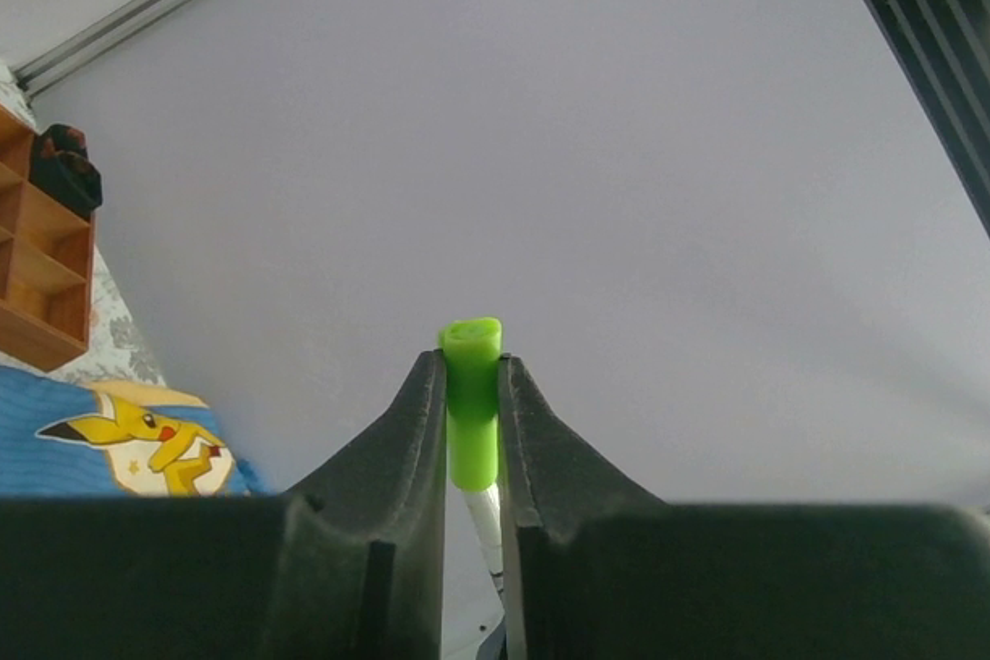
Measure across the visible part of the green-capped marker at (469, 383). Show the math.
True size ≈ 3.5 cm
Endpoints: (469, 321), (469, 489)
Size in pixels = 489 − 321 = 168 px
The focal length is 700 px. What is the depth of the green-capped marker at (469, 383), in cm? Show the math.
Depth = focal length × true size / size in pixels = 700 × 3.5 / 168 = 14.6 cm
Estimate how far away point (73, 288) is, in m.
0.704
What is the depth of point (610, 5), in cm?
83.2
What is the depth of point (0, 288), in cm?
61.5
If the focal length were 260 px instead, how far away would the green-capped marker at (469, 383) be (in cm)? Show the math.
Depth = focal length × true size / size in pixels = 260 × 3.5 / 168 = 5.4 cm
